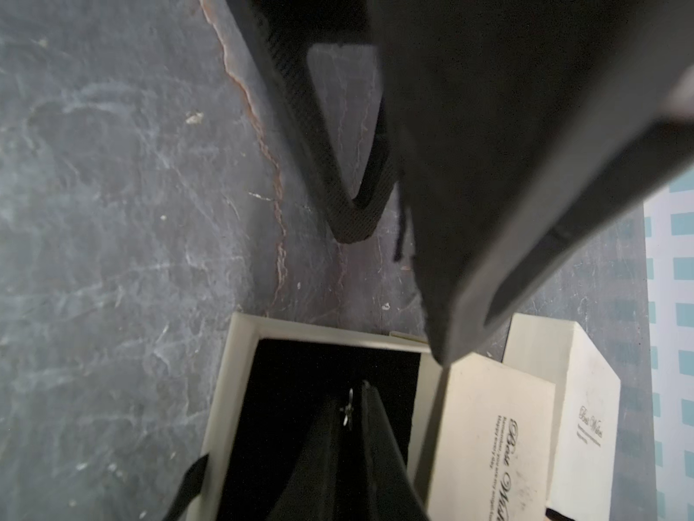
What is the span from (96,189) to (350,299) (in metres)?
0.090

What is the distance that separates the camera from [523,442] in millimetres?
131

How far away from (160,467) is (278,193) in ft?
0.285

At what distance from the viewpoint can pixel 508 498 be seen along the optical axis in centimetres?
12.3

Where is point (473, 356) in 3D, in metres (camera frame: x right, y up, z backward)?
(0.049, -0.035, -0.115)

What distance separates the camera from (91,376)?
7.7 centimetres

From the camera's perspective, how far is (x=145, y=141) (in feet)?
0.278

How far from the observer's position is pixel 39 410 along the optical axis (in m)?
0.071

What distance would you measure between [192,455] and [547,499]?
0.161 metres

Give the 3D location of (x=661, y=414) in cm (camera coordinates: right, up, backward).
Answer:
(45.0, -20.6, -42.7)

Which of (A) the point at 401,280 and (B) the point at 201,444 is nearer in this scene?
(B) the point at 201,444

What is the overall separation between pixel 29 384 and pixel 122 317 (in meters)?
0.022

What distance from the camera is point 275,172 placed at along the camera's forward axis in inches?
4.24

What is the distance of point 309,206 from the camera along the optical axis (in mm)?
115

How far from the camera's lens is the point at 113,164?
0.080 metres

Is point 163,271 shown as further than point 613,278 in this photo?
No

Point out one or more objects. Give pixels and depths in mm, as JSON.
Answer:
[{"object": "open drawer", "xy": [230, 383], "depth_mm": 89}]
